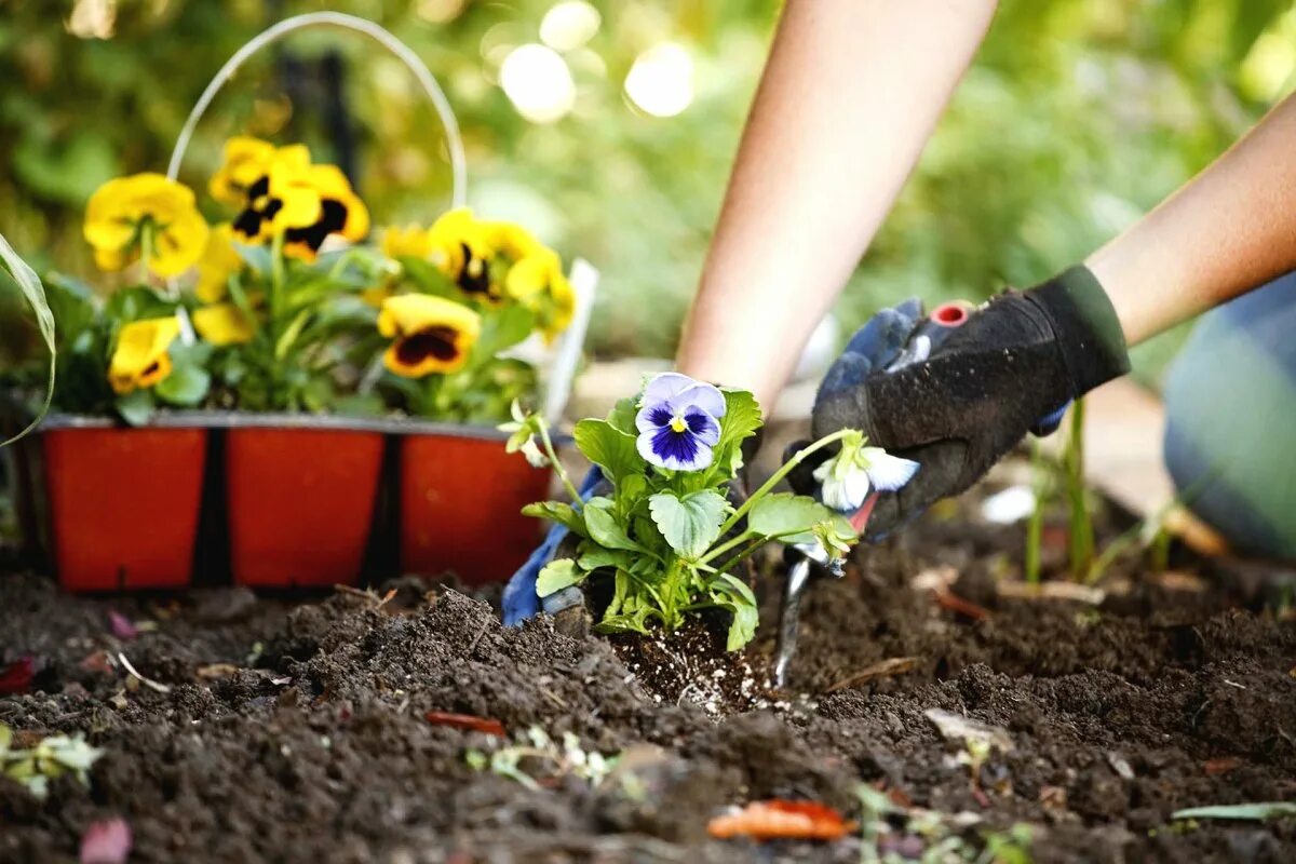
Query: Determine whether the seedling plant is narrower than 6.3 inches.
Result: No.
Query: The garden trowel and the metal wire handle: which of them is farther from the lens?
Result: The metal wire handle is farther.
Query: Would you mind estimating how wide the red plastic pot at (123,504) is?
Result: 4.0 inches, roughly.
Query: Can you estimate how wide the gardening glove at (966,387) actually is?
Result: Best guess: 3.9 inches.
Query: From the camera's point of view, is the red plastic pot at (123,504) or the blue glove at (531,571) farther away?
Result: The red plastic pot.
